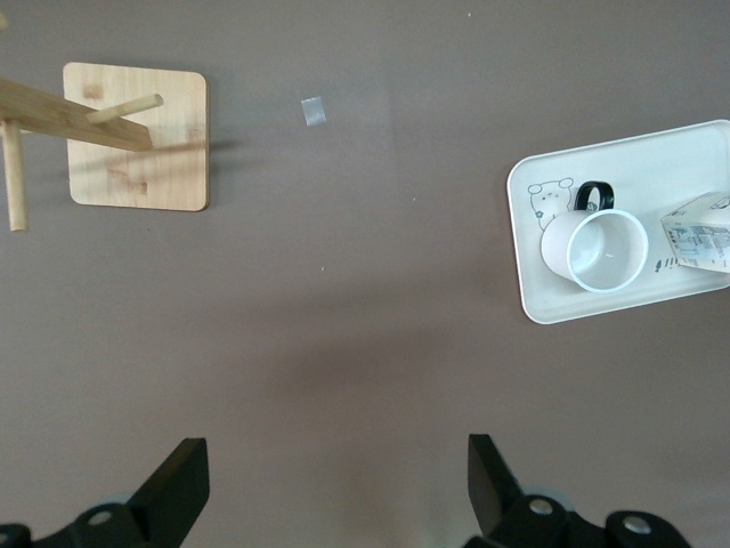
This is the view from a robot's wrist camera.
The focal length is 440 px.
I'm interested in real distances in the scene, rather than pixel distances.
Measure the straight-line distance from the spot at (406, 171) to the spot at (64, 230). Estimated: 43.0 cm.
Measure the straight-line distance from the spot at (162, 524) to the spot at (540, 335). Estimated: 55.9 cm.
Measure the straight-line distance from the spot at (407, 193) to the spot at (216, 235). Estimated: 24.5 cm.
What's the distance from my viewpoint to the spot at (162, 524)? Roughly 11.8 cm from the viewpoint.
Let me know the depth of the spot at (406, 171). Looks like 54.8 cm.
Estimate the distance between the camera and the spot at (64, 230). Somewhere near 54.2 cm.
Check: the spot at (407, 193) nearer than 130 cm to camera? Yes.
